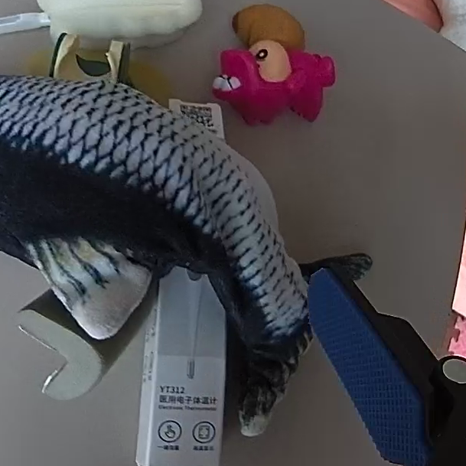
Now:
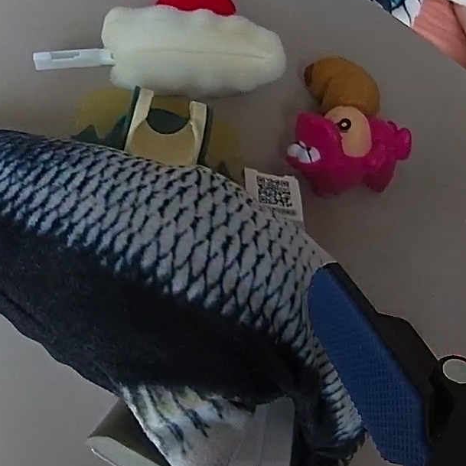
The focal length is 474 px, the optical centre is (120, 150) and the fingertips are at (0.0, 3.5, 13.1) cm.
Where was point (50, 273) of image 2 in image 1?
out of view
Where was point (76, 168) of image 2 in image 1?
[2, 86]
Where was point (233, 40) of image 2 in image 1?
out of view
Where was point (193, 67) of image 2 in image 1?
[116, 15]
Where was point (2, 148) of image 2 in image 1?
out of view
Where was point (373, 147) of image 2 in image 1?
[292, 72]
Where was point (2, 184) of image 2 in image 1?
out of view
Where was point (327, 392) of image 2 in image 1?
[245, 276]
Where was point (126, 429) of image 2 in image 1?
[48, 304]
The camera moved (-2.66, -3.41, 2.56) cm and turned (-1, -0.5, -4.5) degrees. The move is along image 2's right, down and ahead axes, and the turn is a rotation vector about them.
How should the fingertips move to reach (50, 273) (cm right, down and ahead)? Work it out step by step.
Same point in image 1: out of view, so can't triangulate
Depth by eye ≈ 11.6 cm
Right of the camera = (x - centre x) × depth / focal length = (50 - 120) × 11.6 / 474 = -1.7 cm
Down from the camera = (y - centre y) × depth / focal length = (273 - 150) × 11.6 / 474 = 3.0 cm
From the fingertips = (right, down, depth) - fingertips = (-1.7, 3.0, 11.6) - (0.0, 3.5, 13.1) = (-1.7, -0.5, -1.5) cm
Between the fingers? yes
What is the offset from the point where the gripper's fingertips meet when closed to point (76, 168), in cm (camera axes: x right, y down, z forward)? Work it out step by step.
Same point in image 1: (2, 86)
Lens distortion: small
Without the rotation = (2, 86) rotated by (1, 0.5, 4.5) degrees = (12, 69)
Disparity in y = 69 - 168 = -99 px
Pixels from centre = 69 - 150 = -81 px
Depth = (focal length × move down - pixels from centre × move ahead) / disparity = (474 × (-3.41) - (-81) × 2.56) / (-99) = (-1616.34 - (-207.36)) / (-99) = -1408.98 / (-99) = 14.2 cm
Right of the camera = (x - centre x) × depth / focal length = (76 - 120) × 14.2 / 474 = -1.3 cm
Down from the camera = (y - centre y) × depth / focal length = (168 - 150) × 14.2 / 474 = 0.5 cm
From the fingertips = (right, down, depth) - fingertips = (-1.3, 0.5, 14.2) - (0.0, 3.5, 13.1) = (-1.3, -3.0, 1.1) cm
Between the fingers? no
